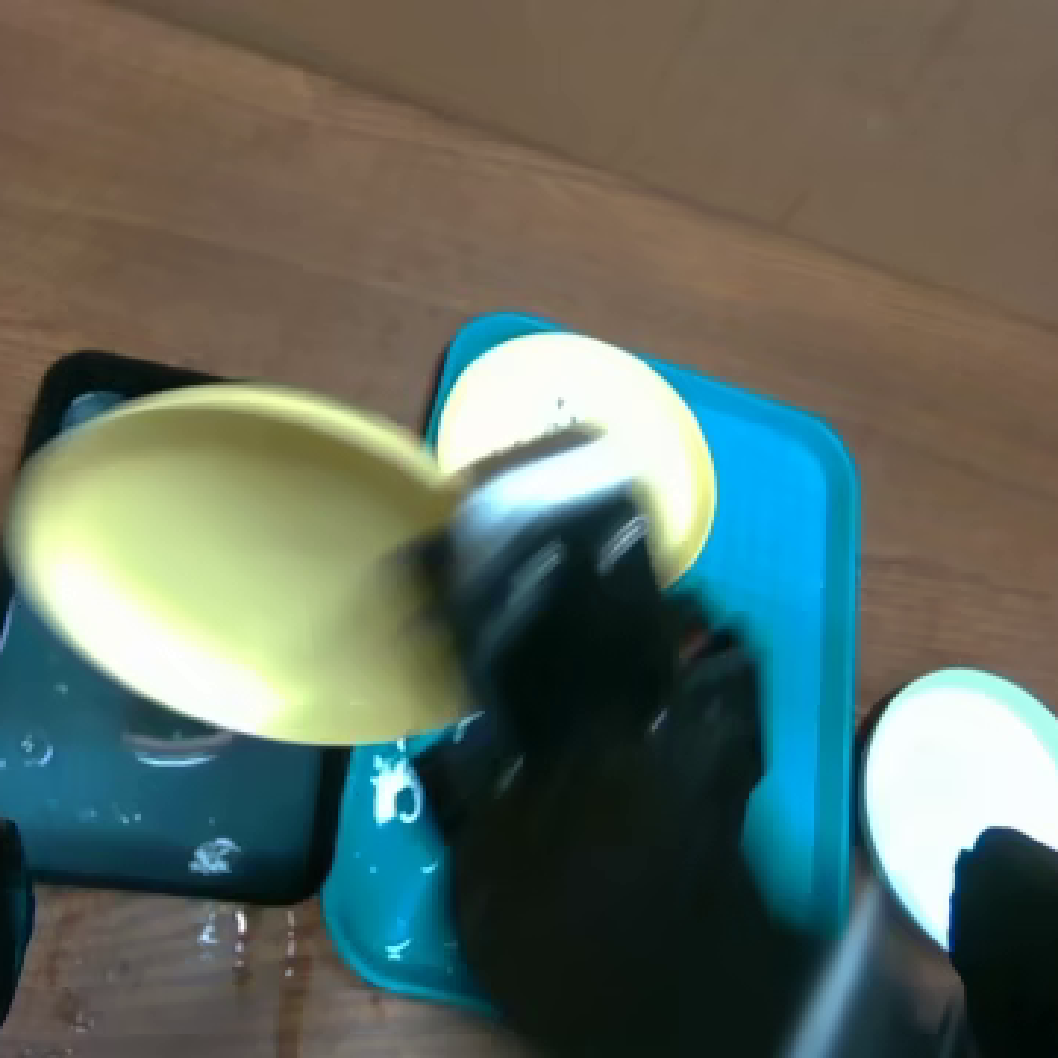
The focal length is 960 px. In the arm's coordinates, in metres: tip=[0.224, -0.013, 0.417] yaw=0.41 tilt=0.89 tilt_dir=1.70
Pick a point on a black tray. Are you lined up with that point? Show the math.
Black tray: at (80, 780)
Where the gripper would land if it went straight down: (216, 904)
Gap right in the image ≈ -0.072 m
Gap up in the image ≈ 0.056 m
Image right, in the arm's axes = (cos(yaw), sin(yaw)) = (cos(0.41), sin(0.41)) = (0.917, 0.399)
Image up, in the arm's axes = (-sin(yaw), cos(yaw)) = (-0.399, 0.917)
Move = gap right × image right + gap up × image up = -0.072 × (0.917, 0.399) + 0.056 × (-0.399, 0.917) = (-0.088, 0.023) m
Goal = tip + move = (0.224, -0.013) + (-0.088, 0.023) = (0.136, 0.010) m
Distance to move = √((-0.088)² + 0.023²) = 0.091 m
Lined up (within 0.02 m)? 0.091 ≥ 0.02, so no
